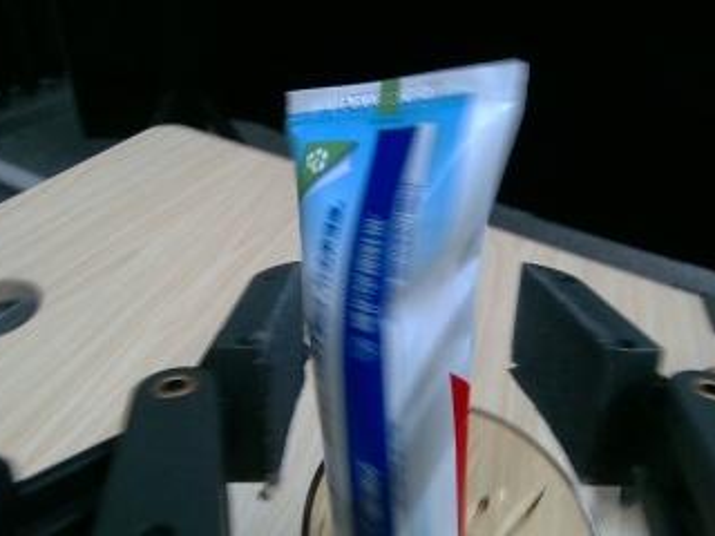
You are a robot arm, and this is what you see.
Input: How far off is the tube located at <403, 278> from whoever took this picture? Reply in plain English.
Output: It's about 91mm away.
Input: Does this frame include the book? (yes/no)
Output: no
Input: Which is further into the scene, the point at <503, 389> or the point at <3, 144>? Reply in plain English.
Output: the point at <3, 144>
